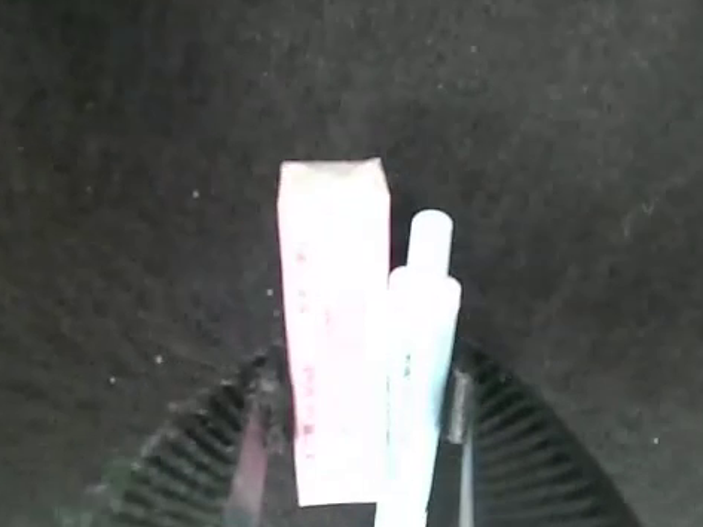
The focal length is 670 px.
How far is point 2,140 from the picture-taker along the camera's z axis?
0.13 m

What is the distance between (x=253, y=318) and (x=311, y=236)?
0.04 metres

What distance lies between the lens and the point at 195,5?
0.389 ft

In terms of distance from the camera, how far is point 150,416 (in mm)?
157

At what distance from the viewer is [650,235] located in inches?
5.11

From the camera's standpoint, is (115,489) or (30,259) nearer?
(115,489)

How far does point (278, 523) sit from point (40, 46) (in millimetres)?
119

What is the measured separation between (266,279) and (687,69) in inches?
3.47

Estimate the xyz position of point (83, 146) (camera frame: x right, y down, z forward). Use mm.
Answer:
(-51, -22, 131)

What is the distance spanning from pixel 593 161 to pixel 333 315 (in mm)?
56

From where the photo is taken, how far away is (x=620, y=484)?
0.511ft

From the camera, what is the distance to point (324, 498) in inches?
5.49

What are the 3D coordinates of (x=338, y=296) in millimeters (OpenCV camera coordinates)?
(-2, 6, 118)

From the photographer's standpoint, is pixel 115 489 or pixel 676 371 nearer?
pixel 115 489

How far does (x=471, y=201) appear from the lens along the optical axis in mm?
130

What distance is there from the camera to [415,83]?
12.1cm

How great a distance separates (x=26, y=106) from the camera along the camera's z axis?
12.8cm

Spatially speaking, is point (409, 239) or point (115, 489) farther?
point (409, 239)

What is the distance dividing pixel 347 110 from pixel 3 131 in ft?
0.21

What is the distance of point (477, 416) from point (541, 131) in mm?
53

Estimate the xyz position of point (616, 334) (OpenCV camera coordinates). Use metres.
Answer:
(0.056, 0.015, 0.139)
